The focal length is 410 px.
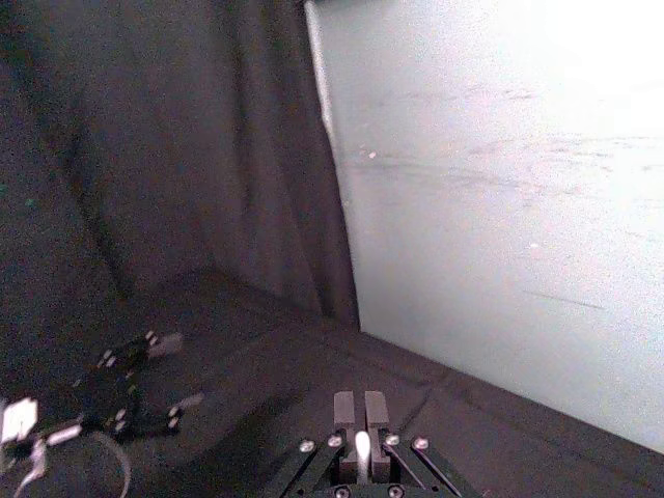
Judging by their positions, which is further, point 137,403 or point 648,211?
point 648,211

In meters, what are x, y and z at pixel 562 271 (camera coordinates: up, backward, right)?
(-0.036, -0.662, 0.377)

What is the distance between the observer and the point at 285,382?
1.706 ft

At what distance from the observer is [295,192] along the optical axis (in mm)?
896

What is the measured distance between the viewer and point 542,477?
0.361m

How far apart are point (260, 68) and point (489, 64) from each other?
1.378 feet

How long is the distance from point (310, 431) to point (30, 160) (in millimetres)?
598

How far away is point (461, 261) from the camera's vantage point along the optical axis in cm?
78.6

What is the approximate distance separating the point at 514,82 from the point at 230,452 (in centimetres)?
62.1

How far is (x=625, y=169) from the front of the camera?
1.806 feet

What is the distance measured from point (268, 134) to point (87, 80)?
0.324 m

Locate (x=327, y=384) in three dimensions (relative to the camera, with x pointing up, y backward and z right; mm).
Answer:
(-167, -505, -5)

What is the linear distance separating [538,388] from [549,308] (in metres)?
0.183

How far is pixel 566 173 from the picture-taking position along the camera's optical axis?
600 mm

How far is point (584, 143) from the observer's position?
22.45 inches

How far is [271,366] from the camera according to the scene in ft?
1.809

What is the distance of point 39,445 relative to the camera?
33.3 cm

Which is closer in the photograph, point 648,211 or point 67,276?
point 648,211

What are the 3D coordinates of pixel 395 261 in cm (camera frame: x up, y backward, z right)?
(-2.7, -89.8, 14.1)

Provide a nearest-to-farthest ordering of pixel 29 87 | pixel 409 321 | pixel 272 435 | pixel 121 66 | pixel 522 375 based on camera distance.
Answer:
pixel 272 435, pixel 29 87, pixel 121 66, pixel 522 375, pixel 409 321

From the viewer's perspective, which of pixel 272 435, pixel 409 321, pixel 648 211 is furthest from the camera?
pixel 409 321

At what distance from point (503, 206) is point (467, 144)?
0.121 m

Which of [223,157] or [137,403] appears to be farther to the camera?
[223,157]
